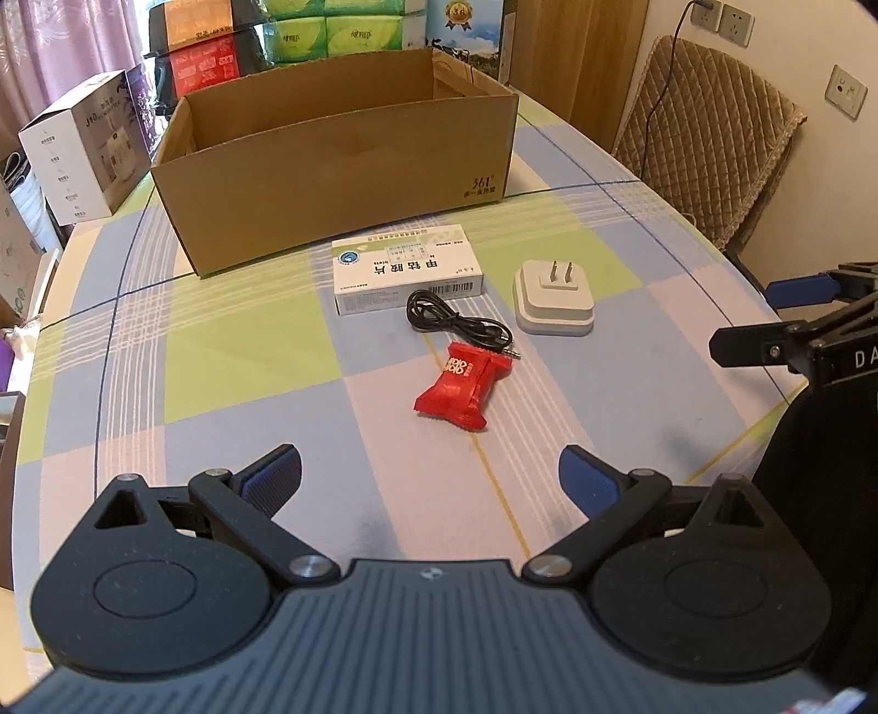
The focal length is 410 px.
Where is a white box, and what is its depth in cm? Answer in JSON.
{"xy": [376, 271], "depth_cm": 32.7}
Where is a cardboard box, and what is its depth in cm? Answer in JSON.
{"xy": [297, 155], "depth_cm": 29.7}
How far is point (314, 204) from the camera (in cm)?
34.5
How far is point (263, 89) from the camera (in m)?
0.399
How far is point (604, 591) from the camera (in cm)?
5.1
